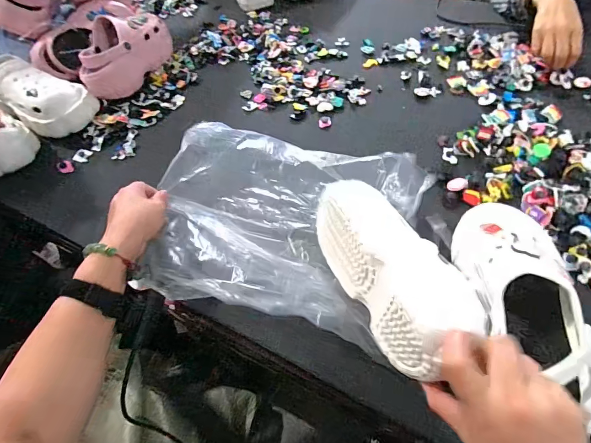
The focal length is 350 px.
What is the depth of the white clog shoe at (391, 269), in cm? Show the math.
Edge pixels: (339, 180), (481, 335)
True size across the line of sight ≈ 22.3 cm
Size in pixels = √((481 − 339)² + (335 − 180)²) = 210 px
Depth = focal length × true size / size in pixels = 350 × 22.3 / 210 = 37.2 cm
